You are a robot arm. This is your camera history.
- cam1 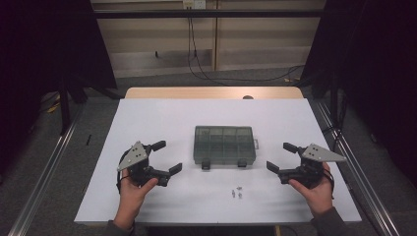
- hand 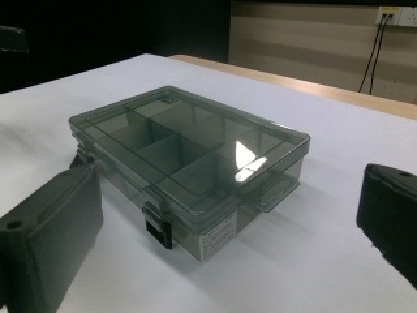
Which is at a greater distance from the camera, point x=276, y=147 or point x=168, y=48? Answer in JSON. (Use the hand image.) {"answer": "point x=168, y=48"}
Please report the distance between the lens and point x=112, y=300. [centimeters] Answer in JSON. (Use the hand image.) {"answer_cm": 17.4}
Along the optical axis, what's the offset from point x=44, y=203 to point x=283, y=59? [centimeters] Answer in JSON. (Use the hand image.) {"answer_cm": 153.6}
